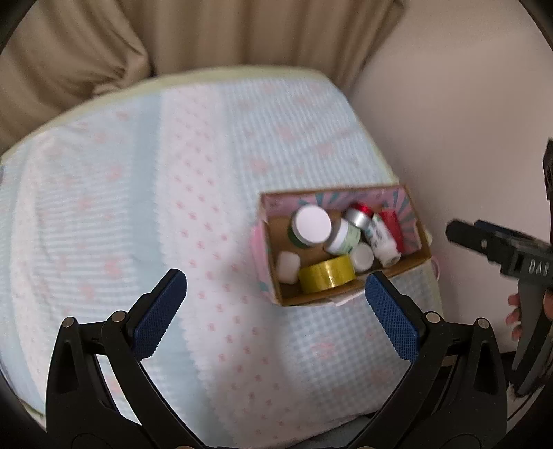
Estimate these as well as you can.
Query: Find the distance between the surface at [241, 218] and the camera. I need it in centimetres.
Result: I'd estimate 40 cm.
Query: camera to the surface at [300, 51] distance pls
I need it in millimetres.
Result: 674 mm or so.
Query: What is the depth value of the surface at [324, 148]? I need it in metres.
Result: Its depth is about 0.50 m.
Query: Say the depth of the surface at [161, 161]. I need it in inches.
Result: 16 in.
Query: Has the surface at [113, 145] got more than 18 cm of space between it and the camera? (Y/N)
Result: Y
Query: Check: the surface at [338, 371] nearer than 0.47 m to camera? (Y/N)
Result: Y
